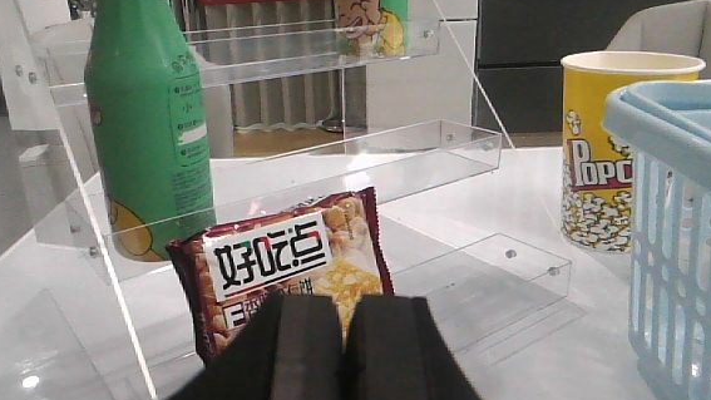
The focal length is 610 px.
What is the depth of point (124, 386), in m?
0.429
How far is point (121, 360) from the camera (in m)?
0.458
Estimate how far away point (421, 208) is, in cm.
72.7
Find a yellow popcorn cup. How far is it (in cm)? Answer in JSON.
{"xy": [603, 146], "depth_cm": 56.1}
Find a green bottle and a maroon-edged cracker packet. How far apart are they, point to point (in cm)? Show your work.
Green bottle: pixel (147, 114), depth ≈ 34.7 cm
Maroon-edged cracker packet: pixel (285, 266), depth ≈ 37.1 cm
Offset in the image plane ≈ 11.6 cm
Depth offset = 37.1 - 34.7 = 2.4 cm
Straight-line distance = √(offset in the image plane² + depth offset²) = √(11.6² + 2.4²) = 11.8 cm
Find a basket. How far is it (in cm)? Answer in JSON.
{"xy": [685, 228], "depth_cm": 33.8}
